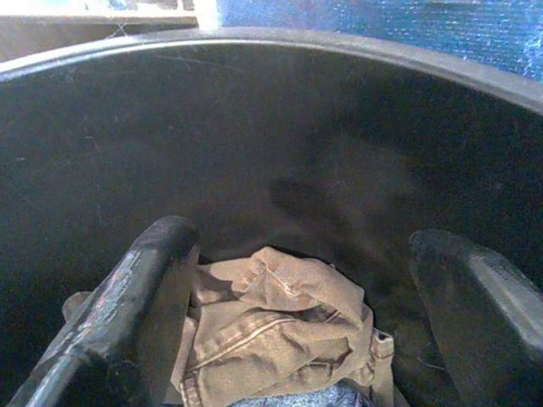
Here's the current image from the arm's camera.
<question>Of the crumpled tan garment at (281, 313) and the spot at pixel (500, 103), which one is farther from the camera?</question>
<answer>The crumpled tan garment at (281, 313).</answer>
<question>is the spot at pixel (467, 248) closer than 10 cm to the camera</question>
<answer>Yep.</answer>
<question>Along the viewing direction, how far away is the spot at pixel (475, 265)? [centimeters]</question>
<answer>7.1 cm.</answer>
